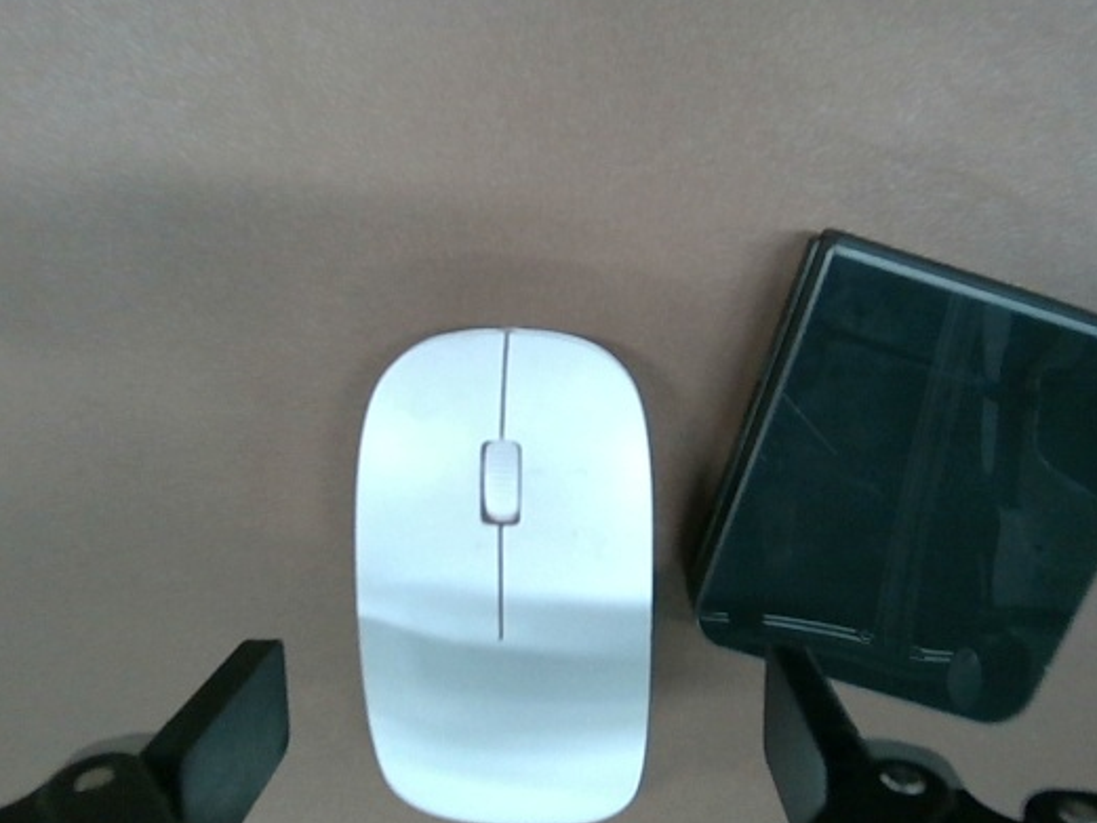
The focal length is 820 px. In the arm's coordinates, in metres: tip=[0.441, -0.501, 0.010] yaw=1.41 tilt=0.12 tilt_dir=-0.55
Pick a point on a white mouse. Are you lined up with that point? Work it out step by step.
White mouse: pixel (504, 579)
Going straight down, the gripper lands at: (526, 694)
Gap right in the image ≈ -0.003 m
Gap up in the image ≈ 0.029 m
Image right, in the arm's axes = (cos(yaw), sin(yaw)) = (cos(1.41), sin(1.41)) = (0.160, 0.987)
Image up, in the arm's axes = (-sin(yaw), cos(yaw)) = (-0.987, 0.160)
Move = gap right × image right + gap up × image up = -0.003 × (0.160, 0.987) + 0.029 × (-0.987, 0.160) = (-0.029, 0.002) m
Target = tip + move = (0.441, -0.501) + (-0.029, 0.002) = (0.412, -0.499) m
Distance to move = √((-0.029)² + 0.002²) = 0.029 m
Lined up (within 0.02 m)? 0.029 ≥ 0.02, so no
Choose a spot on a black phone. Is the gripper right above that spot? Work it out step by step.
Black phone: pixel (946, 470)
Going straight down, the gripper lands at: (526, 694)
Gap right in the image ≈ 0.080 m
Gap up in the image ≈ 0.046 m
Image right, in the arm's axes = (cos(yaw), sin(yaw)) = (cos(1.41), sin(1.41)) = (0.160, 0.987)
Image up, in the arm's axes = (-sin(yaw), cos(yaw)) = (-0.987, 0.160)
Move = gap right × image right + gap up × image up = 0.080 × (0.160, 0.987) + 0.046 × (-0.987, 0.160) = (-0.033, 0.086) m
Target = tip + move = (0.441, -0.501) + (-0.033, 0.086) = (0.408, -0.415) m
Distance to move = √((-0.033)² + 0.086²) = 0.092 m
Lined up (within 0.02 m)? 0.092 ≥ 0.02, so no
